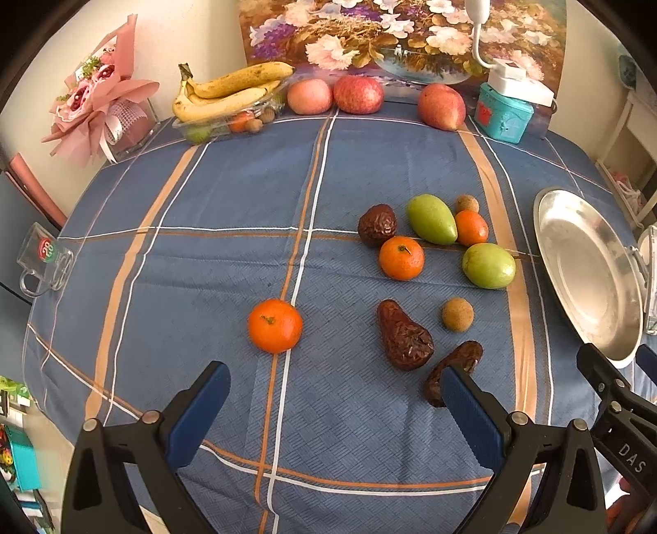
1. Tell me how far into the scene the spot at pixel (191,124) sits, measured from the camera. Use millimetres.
around 290 millimetres
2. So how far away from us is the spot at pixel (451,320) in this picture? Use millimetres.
around 174 millimetres
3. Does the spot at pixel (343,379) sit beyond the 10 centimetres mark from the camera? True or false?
true
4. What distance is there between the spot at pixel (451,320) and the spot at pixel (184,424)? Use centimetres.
around 17.8 centimetres
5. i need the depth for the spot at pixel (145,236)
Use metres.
around 0.254 metres
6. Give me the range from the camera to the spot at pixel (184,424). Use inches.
around 2.5 inches
